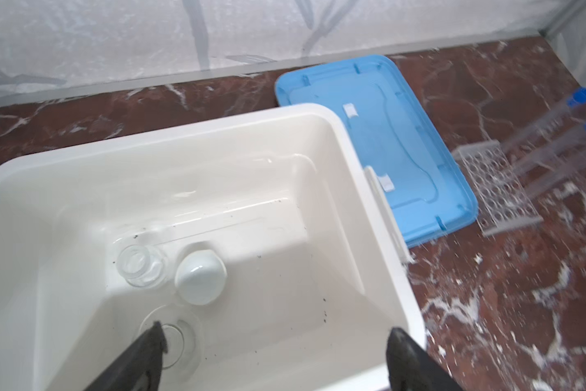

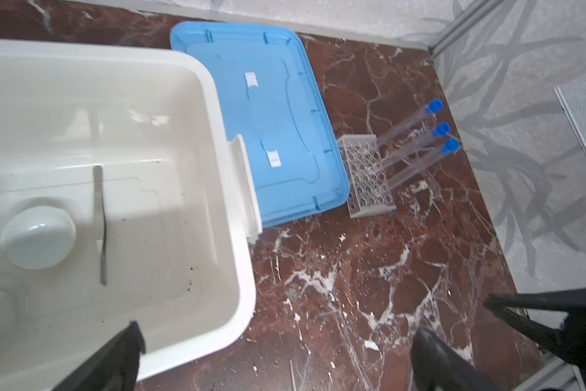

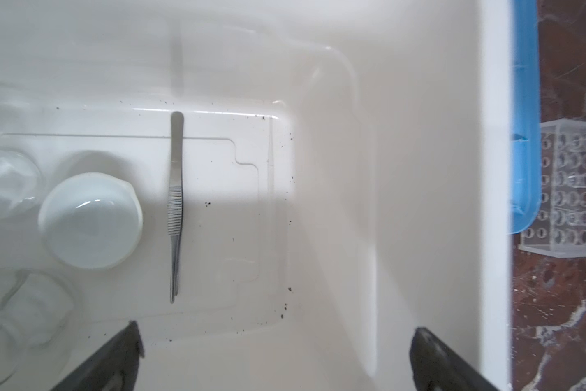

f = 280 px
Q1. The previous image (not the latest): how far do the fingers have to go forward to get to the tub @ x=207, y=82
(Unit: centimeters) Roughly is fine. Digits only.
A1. 21

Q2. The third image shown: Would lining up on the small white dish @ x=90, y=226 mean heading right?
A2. no

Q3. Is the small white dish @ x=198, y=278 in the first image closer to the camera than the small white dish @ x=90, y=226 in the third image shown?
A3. no

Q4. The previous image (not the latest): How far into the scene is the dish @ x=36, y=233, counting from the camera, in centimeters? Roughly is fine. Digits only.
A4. 30

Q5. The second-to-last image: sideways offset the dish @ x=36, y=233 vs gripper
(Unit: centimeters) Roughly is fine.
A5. 26 to the left

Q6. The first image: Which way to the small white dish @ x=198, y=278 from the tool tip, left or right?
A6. left

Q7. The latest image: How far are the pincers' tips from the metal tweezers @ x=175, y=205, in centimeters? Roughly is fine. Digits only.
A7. 16

